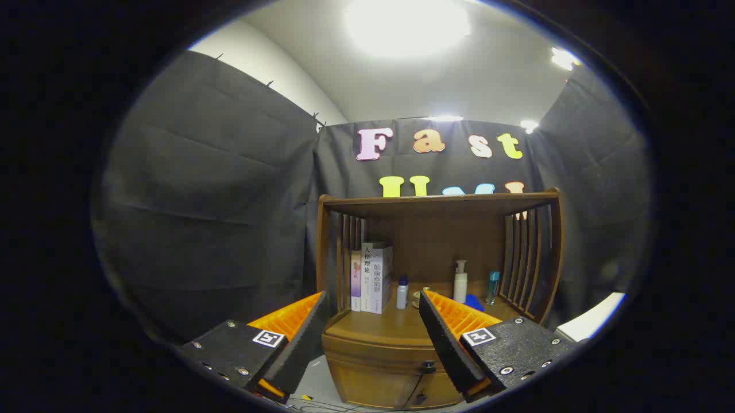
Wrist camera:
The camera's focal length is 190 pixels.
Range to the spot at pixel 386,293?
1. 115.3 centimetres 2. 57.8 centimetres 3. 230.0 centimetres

2.

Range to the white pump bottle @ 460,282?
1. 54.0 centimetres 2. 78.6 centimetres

1.

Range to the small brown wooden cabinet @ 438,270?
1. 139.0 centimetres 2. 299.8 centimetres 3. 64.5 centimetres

3.

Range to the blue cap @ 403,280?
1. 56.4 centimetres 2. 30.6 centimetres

1.

